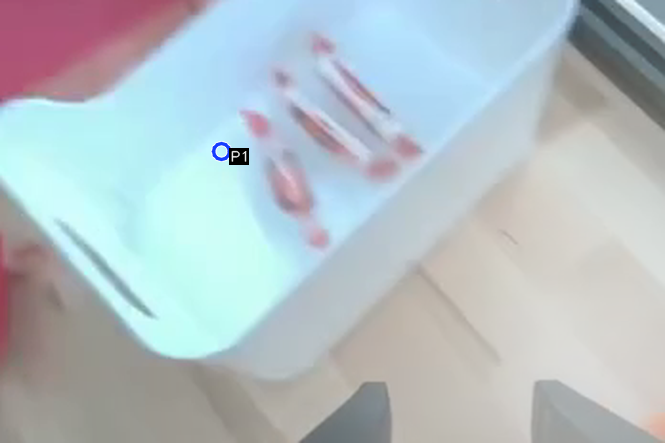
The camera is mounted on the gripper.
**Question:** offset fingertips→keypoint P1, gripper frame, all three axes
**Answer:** 107 mm left, then 22 mm up, then 214 mm forward

